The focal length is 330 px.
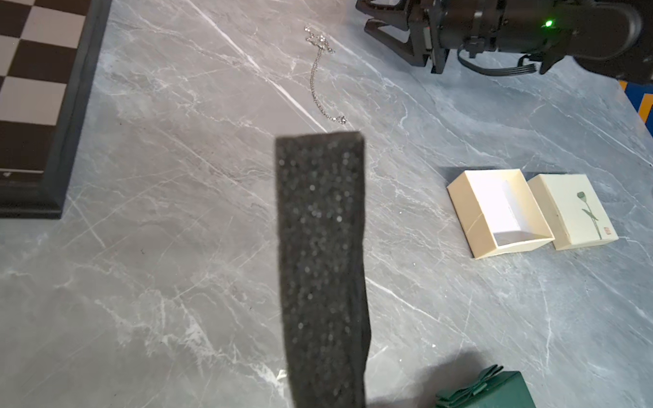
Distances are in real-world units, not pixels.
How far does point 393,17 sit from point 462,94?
176 millimetres

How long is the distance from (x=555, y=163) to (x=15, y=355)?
0.596 meters

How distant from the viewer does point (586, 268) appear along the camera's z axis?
0.387m

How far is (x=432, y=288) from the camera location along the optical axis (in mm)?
312

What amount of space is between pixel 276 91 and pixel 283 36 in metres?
0.087

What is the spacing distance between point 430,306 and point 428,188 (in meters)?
0.125

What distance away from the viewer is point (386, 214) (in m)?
0.332

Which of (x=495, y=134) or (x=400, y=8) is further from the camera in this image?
(x=495, y=134)

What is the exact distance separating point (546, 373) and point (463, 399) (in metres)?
0.130

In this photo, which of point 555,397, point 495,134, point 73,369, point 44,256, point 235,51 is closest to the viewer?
point 73,369

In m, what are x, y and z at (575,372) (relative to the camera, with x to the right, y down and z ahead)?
(0.252, 0.159, 0.318)

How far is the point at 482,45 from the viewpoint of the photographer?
1.042 ft

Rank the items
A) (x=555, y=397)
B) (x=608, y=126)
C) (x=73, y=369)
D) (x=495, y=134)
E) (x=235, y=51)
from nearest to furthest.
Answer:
1. (x=73, y=369)
2. (x=555, y=397)
3. (x=235, y=51)
4. (x=495, y=134)
5. (x=608, y=126)

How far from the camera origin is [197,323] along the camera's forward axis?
0.790 ft

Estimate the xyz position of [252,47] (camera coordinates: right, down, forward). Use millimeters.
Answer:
(-84, -166, 375)

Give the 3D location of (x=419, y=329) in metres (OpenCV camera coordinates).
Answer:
(0.084, 0.106, 0.289)

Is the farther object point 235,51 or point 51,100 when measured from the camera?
point 235,51

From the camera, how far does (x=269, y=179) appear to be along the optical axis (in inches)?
12.19

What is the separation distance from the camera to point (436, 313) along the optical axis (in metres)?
0.301

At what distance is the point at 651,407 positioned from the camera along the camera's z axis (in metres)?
0.327

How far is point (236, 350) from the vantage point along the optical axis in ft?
0.790

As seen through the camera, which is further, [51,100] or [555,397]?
[555,397]

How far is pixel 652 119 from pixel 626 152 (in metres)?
0.210
